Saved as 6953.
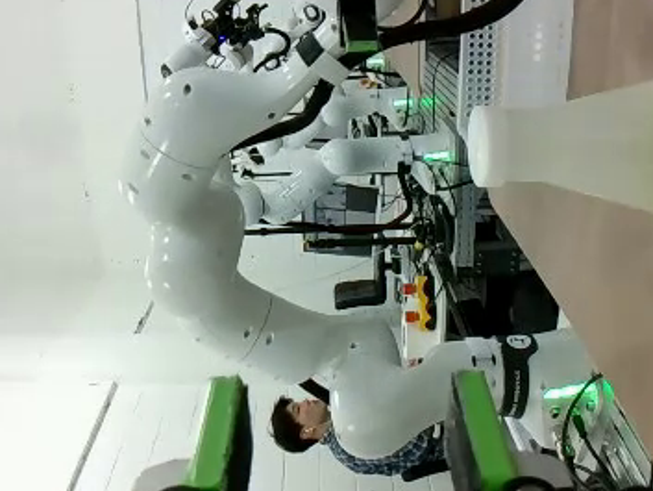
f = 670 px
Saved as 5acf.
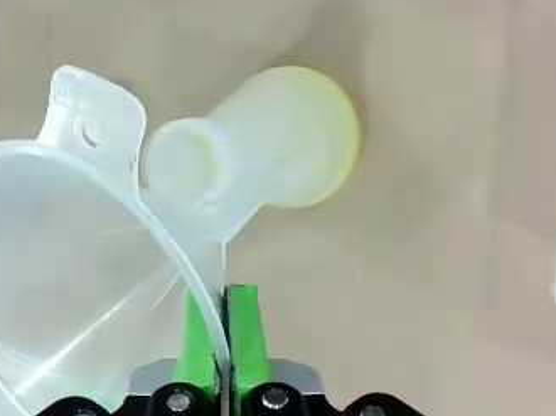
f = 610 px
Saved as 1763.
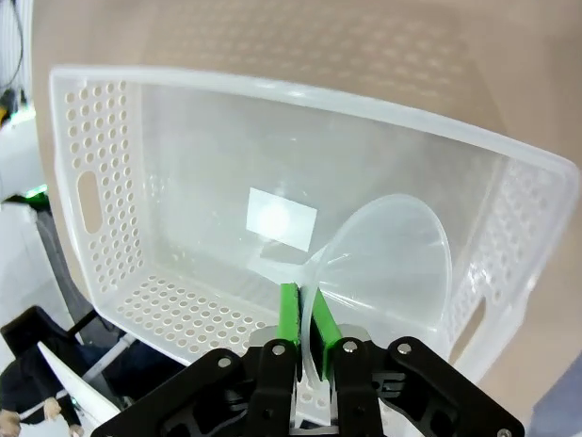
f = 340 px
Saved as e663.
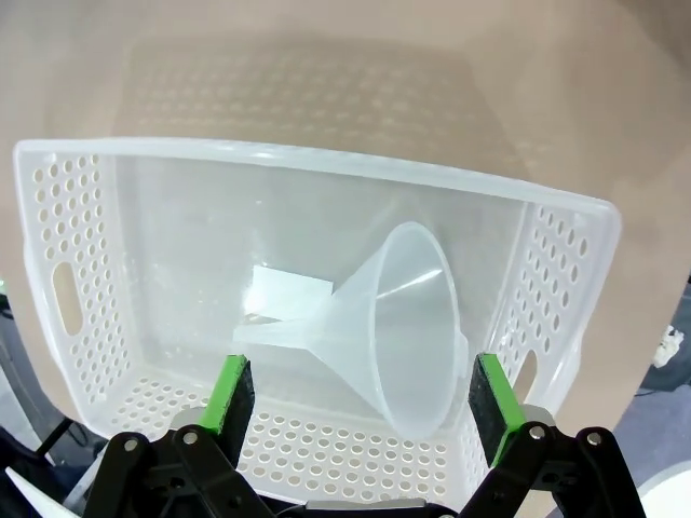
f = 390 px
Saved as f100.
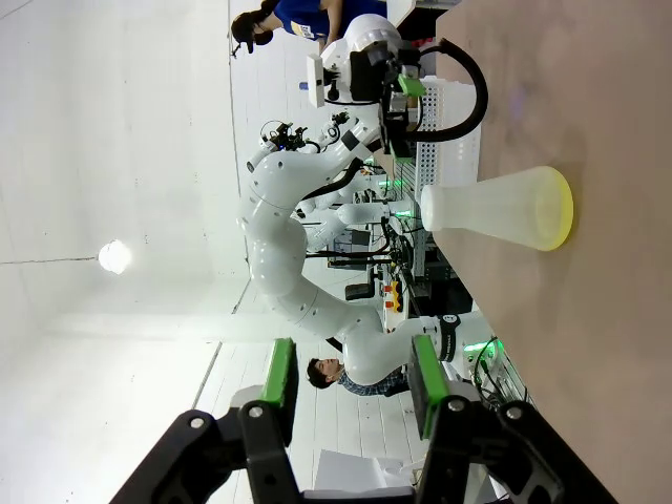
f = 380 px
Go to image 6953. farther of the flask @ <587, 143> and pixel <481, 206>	pixel <481, 206>
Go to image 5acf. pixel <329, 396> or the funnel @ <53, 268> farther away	pixel <329, 396>
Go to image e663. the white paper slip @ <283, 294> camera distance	25 centimeters
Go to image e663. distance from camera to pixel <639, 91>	16 centimeters
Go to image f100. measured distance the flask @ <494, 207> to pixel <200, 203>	426 centimeters
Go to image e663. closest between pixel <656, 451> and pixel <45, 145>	pixel <45, 145>
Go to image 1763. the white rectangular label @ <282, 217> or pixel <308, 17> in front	pixel <308, 17>
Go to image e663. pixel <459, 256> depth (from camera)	22 centimeters
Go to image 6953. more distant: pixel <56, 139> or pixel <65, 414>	pixel <56, 139>
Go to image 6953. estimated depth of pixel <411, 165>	204 centimeters
